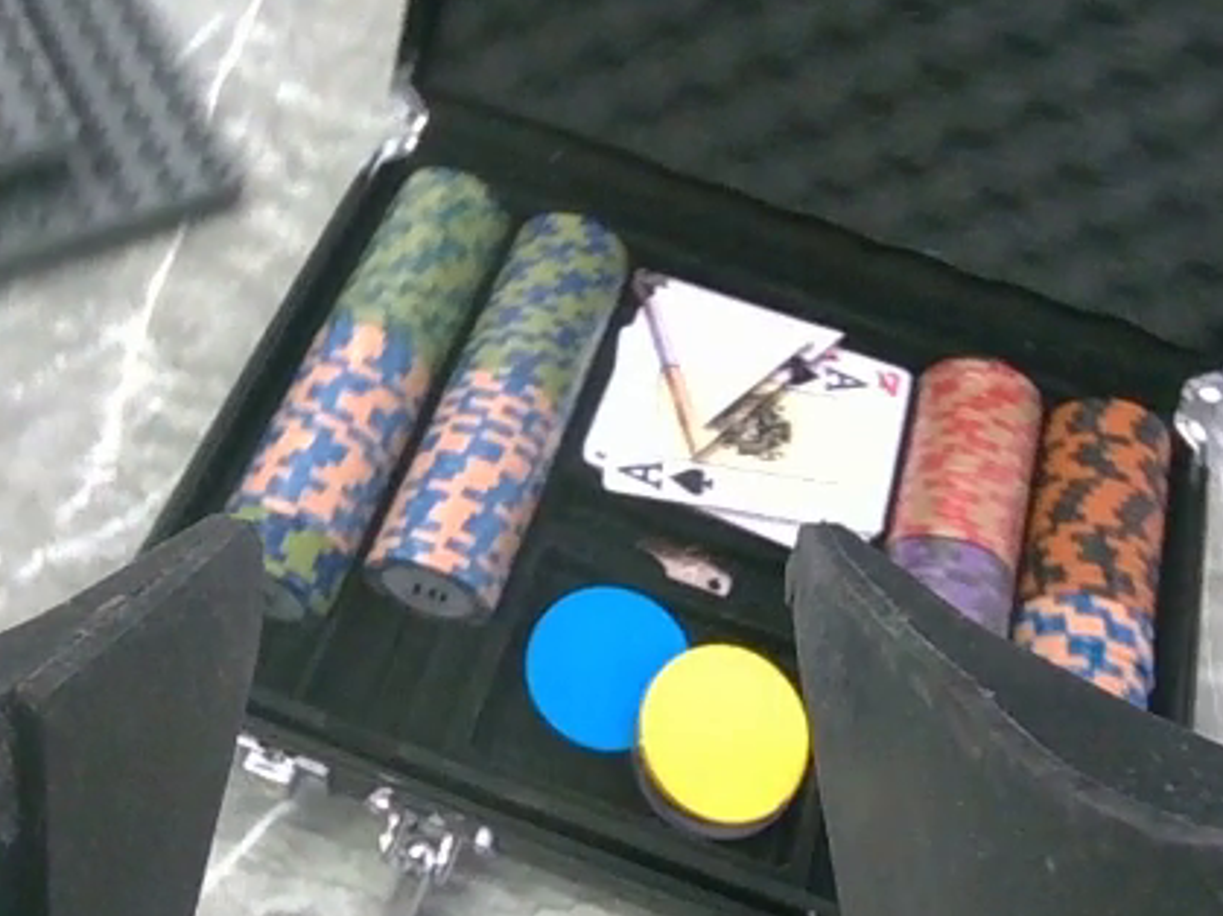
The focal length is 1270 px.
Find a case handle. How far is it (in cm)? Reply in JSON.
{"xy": [430, 841], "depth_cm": 32.5}
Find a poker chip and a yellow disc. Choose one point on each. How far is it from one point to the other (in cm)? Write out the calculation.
Poker chip: at (471, 485), depth ≈ 36.2 cm
Yellow disc: at (722, 710), depth ≈ 36.3 cm
Offset across the image ≈ 9.7 cm
Depth offset = 36.3 - 36.2 = 0.1 cm
Distance = √(offset across the image² + depth offset²) = √(9.7² + 0.1²) = 9.7 cm
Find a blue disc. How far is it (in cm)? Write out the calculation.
Location: (611, 637)
Edges: (559, 732), (633, 592)
Size in pixels = √((633 - 559)² + (732 - 592)²) = 158 px
Actual size ≈ 4.8 cm
Distance = focal length · actual size / size in pixels = 1270 · 4.8 / 158 = 38.6 cm
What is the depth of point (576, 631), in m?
0.379
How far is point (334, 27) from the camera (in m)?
0.514
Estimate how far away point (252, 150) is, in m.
0.475
